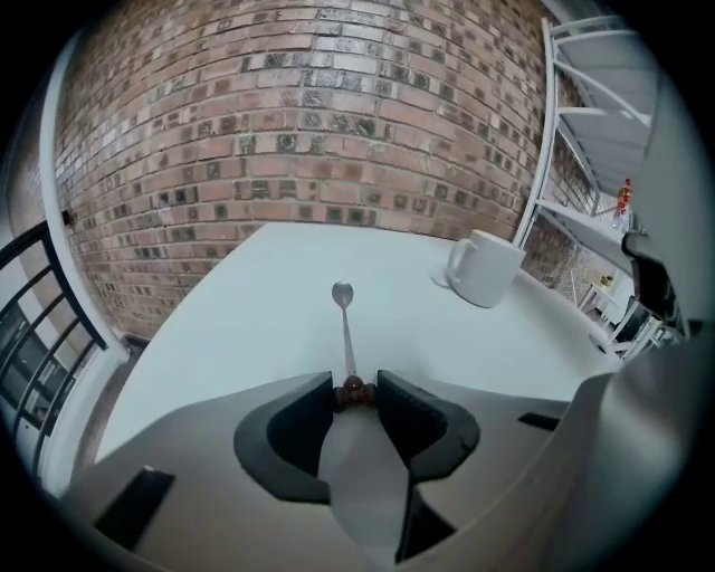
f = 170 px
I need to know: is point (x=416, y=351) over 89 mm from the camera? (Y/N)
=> Y
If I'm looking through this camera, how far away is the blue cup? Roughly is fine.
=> I can't answer that: there isn't a blue cup in the photo.
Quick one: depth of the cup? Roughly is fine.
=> 187 mm
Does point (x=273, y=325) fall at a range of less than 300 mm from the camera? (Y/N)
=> Y
